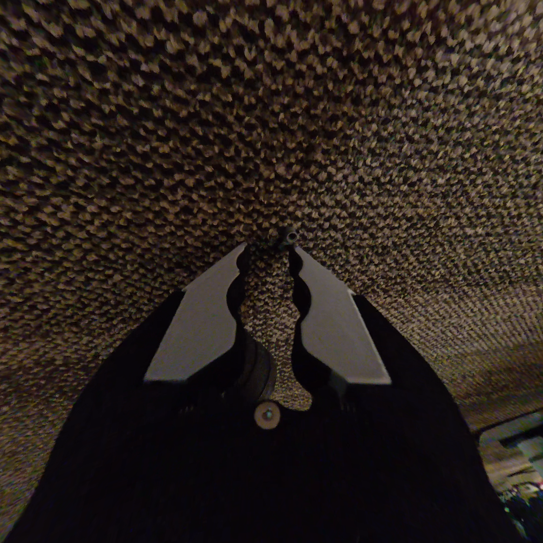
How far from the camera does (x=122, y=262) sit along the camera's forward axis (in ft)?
0.471

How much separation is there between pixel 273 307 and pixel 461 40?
0.185 metres

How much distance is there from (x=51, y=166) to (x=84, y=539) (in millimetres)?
138

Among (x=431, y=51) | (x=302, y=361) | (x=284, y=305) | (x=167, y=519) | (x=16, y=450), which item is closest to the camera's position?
(x=167, y=519)

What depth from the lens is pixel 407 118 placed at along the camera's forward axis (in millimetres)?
123

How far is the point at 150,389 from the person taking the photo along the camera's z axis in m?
0.061

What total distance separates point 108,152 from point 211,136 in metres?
0.049

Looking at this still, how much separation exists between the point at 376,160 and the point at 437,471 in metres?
0.141

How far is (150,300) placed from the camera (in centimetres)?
16.5

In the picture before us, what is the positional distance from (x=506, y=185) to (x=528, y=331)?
0.261 meters

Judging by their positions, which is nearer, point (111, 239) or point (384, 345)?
point (384, 345)

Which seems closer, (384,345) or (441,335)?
(384,345)

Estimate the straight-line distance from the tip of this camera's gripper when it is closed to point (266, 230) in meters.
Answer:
0.013

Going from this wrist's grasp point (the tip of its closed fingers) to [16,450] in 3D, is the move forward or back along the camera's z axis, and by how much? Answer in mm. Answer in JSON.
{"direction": "forward", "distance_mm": 96}

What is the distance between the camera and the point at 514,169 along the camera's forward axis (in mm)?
154

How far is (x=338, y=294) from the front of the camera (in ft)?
0.310

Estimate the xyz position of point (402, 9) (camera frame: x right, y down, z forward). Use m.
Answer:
(0.055, -0.111, 0.096)

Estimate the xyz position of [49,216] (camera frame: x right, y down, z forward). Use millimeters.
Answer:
(-117, -29, 121)

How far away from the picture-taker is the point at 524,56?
4.52 inches

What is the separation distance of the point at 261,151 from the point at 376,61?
0.066 meters

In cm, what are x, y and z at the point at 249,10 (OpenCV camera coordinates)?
(-0.9, -10.2, 8.9)

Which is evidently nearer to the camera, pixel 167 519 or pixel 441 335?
pixel 167 519

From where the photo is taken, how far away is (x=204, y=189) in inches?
4.98

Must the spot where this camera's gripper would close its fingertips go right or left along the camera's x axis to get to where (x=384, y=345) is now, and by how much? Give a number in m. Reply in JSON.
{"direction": "right", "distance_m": 0.036}

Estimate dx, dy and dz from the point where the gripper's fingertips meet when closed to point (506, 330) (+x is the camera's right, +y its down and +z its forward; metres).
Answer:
(0.297, 0.089, 0.135)

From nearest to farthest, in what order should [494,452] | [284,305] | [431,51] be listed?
[431,51], [284,305], [494,452]

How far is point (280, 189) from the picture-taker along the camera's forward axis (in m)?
0.135
